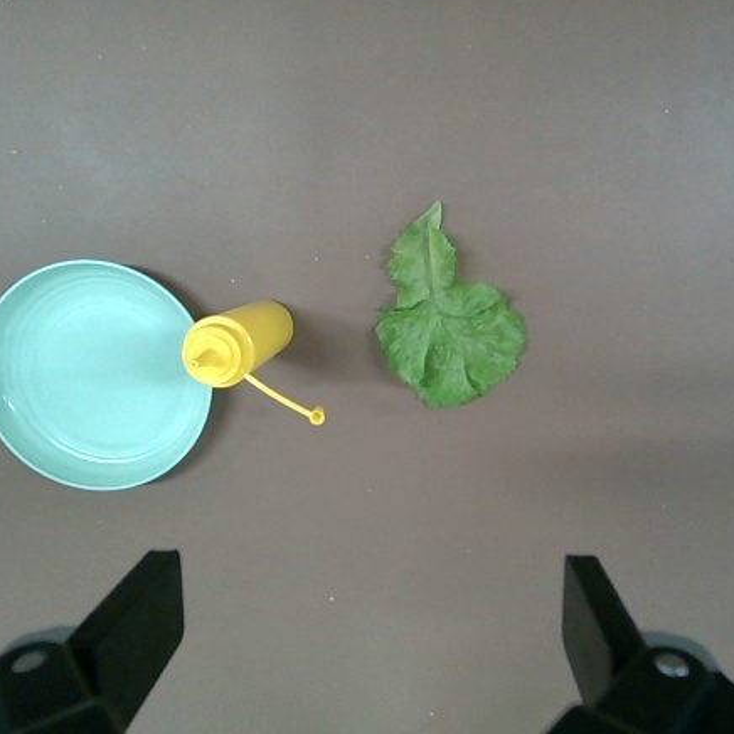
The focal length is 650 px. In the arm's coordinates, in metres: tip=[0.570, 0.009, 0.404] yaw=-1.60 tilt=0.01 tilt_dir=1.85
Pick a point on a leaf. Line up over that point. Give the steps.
Leaf: pixel (453, 339)
Going straight down, the gripper lands at: (407, 349)
Error right in the picture ~ 0.039 m
Error up in the picture ~ 0.008 m
Picture right, in the arm's axes = (cos(yaw), sin(yaw)) = (cos(-1.60), sin(-1.60)) = (-0.029, -1.000)
Picture up, in the arm's axes = (-sin(yaw), cos(yaw)) = (1.000, -0.029)
Move = error right * picture right + error up * picture up = 0.039 * (-0.029, -1.000) + 0.008 * (1.000, -0.029) = (0.007, -0.039) m
Goal = tip + move = (0.570, 0.009) + (0.007, -0.039) = (0.577, -0.030) m
Distance to move = sqrt(0.007**2 + (-0.039)**2) = 0.040 m
Lined up to begin with (within 0.02 m)? 0.040 >= 0.02, so no
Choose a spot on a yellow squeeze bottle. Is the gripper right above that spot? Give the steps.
Yellow squeeze bottle: pixel (233, 342)
Going straight down, the gripper lands at: (407, 349)
Error right in the picture ~ -0.109 m
Error up in the picture ~ 0.025 m
Picture right, in the arm's axes = (cos(yaw), sin(yaw)) = (cos(-1.60), sin(-1.60)) = (-0.029, -1.000)
Picture up, in the arm's axes = (-sin(yaw), cos(yaw)) = (1.000, -0.029)
Move = error right * picture right + error up * picture up = -0.109 * (-0.029, -1.000) + 0.025 * (1.000, -0.029) = (0.028, 0.108) m
Goal = tip + move = (0.570, 0.009) + (0.028, 0.108) = (0.598, 0.117) m
Distance to move = sqrt(0.028**2 + 0.108**2) = 0.112 m
Lined up (within 0.02 m)? 0.112 >= 0.02, so no
